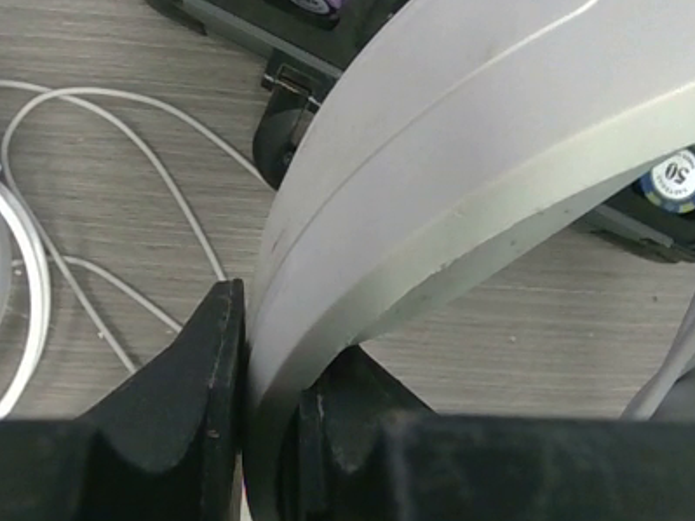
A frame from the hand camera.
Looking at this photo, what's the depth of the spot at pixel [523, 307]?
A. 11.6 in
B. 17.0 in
B. 17.0 in

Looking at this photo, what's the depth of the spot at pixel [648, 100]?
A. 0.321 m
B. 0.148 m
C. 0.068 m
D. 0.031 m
C. 0.068 m

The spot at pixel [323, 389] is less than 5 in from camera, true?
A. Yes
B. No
A. Yes

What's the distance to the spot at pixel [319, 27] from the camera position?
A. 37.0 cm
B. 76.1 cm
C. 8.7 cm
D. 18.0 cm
A. 37.0 cm

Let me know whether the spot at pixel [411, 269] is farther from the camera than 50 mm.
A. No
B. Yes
B. Yes

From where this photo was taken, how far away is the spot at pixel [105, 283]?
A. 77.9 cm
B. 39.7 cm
B. 39.7 cm

